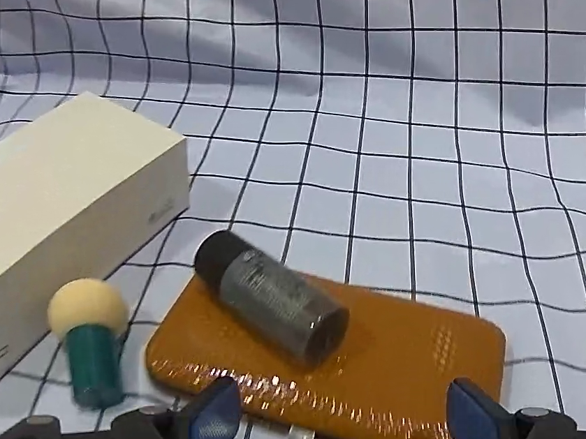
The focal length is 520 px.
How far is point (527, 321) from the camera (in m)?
0.263
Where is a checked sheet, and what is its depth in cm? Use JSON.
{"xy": [473, 79], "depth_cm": 38.1}
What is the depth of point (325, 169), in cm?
34.3
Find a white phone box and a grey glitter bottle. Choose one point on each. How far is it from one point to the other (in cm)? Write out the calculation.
White phone box: at (18, 246), depth ≈ 20.1 cm
Grey glitter bottle: at (274, 301), depth ≈ 20.0 cm
Offset across the image ≈ 12.2 cm
Depth offset = 20.1 - 20.0 = 0.1 cm
Total distance = sqrt(offset across the image^2 + depth offset^2) = sqrt(12.2^2 + 0.1^2) = 12.2 cm
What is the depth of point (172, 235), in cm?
29.0
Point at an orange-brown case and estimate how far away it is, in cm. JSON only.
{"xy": [404, 352], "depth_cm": 22.1}
